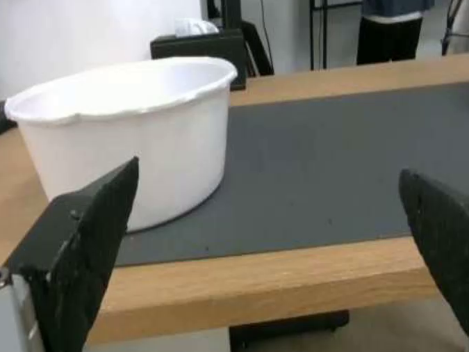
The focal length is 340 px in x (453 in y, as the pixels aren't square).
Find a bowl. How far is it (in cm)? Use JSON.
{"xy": [137, 129], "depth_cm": 27.6}
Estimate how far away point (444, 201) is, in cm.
9.9
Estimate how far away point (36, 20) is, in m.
0.808
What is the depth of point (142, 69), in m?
0.463
